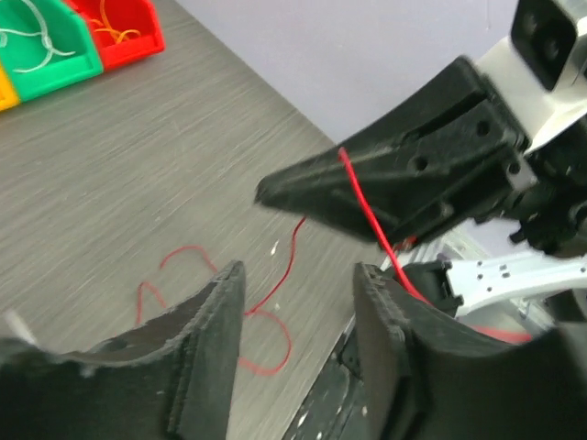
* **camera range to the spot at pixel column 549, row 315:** 79 cm
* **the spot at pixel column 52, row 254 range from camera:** 45 cm
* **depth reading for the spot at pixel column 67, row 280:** 44 cm
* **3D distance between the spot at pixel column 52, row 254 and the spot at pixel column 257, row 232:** 25 cm
